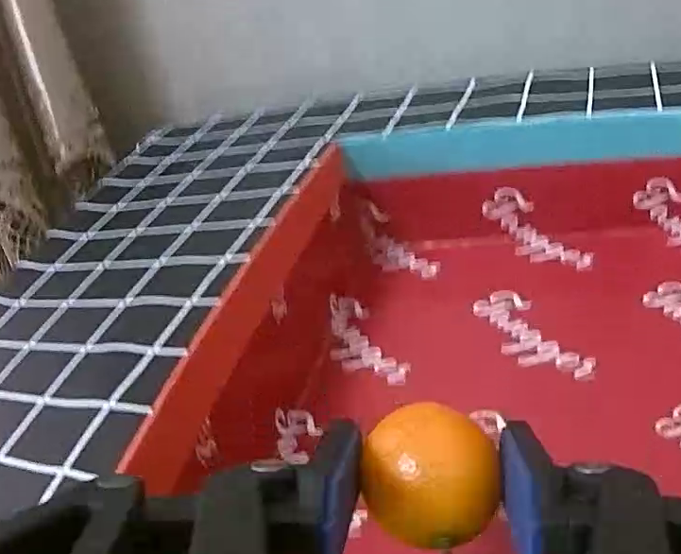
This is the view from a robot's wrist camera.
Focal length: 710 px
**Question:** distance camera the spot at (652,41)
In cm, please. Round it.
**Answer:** 48

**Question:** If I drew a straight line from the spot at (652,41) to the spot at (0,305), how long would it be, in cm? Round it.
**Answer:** 50

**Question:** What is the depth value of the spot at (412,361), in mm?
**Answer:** 262

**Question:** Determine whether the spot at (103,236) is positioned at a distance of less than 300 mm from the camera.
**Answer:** nope

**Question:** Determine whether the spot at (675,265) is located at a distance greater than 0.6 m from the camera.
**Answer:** nope

